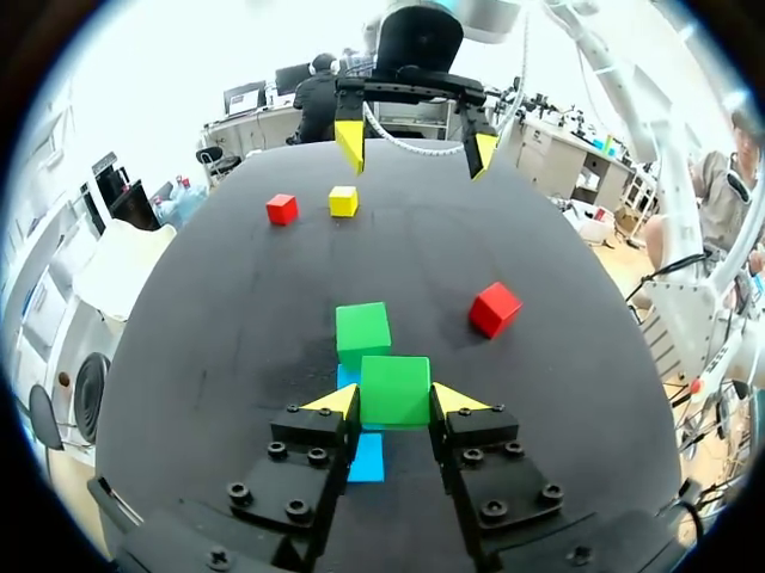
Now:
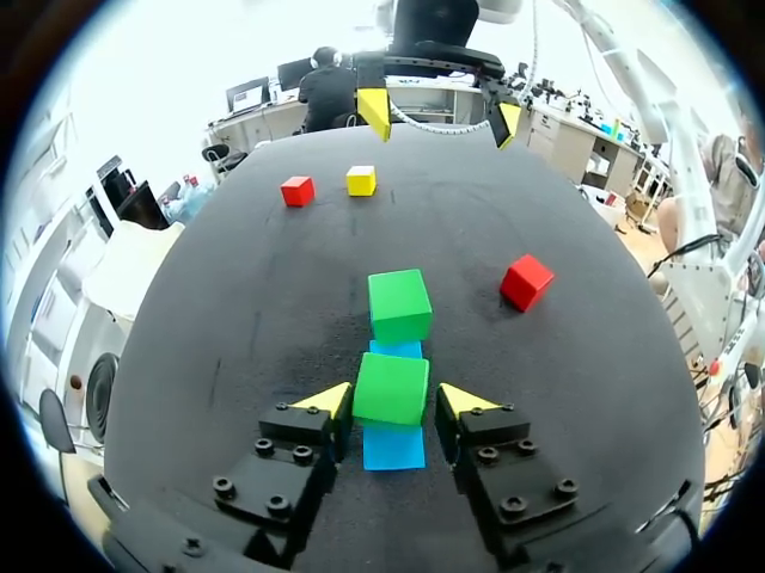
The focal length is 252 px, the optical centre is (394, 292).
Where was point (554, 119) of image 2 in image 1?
[546, 135]
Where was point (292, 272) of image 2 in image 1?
[273, 291]
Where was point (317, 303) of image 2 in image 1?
[295, 323]
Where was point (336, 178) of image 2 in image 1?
[320, 197]
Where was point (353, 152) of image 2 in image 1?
[338, 169]
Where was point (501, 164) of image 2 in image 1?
[483, 186]
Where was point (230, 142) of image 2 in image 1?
[224, 145]
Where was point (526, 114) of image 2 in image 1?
[518, 128]
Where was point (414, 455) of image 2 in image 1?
[373, 467]
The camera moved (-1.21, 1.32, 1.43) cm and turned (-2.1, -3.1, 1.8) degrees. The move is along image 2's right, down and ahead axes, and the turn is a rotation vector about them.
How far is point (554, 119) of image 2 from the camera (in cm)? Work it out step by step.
Match in image 1: (546, 135)
Lens distortion: too large to triangulate
Depth ≈ 118.5 cm
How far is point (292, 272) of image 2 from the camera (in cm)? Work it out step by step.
Match in image 1: (273, 291)
Lens distortion: too large to triangulate
Depth ≈ 22.6 cm
